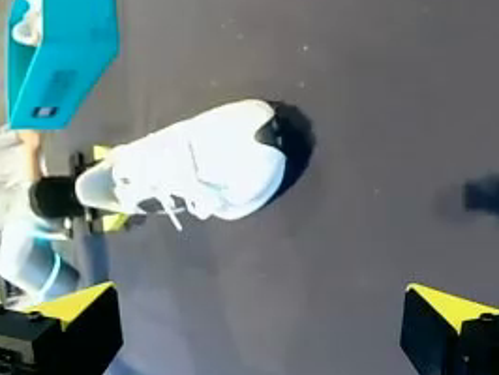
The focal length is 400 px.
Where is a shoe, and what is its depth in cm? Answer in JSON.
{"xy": [218, 164], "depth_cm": 33.9}
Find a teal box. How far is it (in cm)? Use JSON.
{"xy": [51, 79], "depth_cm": 63.0}
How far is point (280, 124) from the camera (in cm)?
37.4
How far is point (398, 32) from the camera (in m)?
0.28
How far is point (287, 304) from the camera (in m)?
0.38
